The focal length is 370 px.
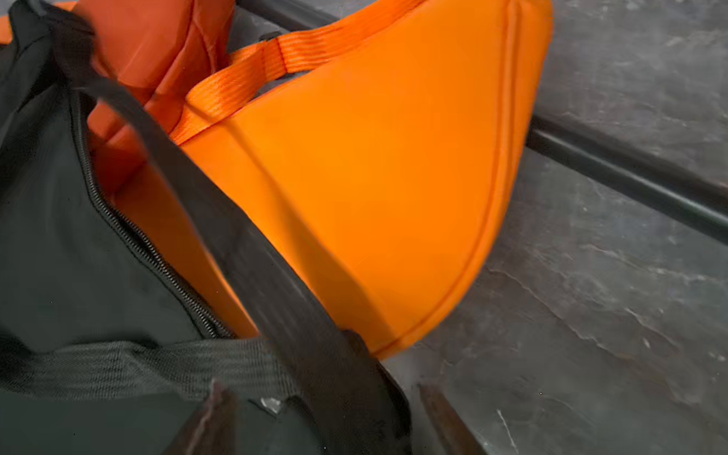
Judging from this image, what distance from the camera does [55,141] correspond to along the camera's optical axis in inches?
7.71

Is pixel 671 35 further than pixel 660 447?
Yes

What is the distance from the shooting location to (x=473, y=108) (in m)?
0.169

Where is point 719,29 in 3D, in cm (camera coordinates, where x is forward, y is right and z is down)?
(23.1, 20.6, -11.0)

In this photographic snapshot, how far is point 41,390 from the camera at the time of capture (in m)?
0.171

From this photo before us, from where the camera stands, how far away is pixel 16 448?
0.622 ft

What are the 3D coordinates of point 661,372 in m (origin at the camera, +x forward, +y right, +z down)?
(0.193, 0.136, 0.061)

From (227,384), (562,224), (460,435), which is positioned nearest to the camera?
(460,435)

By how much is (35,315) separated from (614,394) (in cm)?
30.0

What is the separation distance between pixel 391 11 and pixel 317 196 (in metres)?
0.107

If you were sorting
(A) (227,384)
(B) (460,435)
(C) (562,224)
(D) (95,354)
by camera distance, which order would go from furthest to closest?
(C) (562,224) > (D) (95,354) > (A) (227,384) > (B) (460,435)

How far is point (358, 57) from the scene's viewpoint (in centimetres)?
19.9

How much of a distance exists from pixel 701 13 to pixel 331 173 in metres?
0.243

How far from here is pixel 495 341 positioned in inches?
8.09

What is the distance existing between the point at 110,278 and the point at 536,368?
224mm

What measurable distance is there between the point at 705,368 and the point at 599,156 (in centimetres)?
10.0

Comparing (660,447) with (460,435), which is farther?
(660,447)

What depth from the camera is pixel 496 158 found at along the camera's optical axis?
0.160m

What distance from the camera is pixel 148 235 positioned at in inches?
8.10

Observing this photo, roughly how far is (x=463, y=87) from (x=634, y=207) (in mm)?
116

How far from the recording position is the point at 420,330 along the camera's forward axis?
0.152 m

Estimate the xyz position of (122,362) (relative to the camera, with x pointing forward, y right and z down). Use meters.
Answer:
(0.172, -0.118, 0.061)

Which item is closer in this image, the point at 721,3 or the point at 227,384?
the point at 227,384
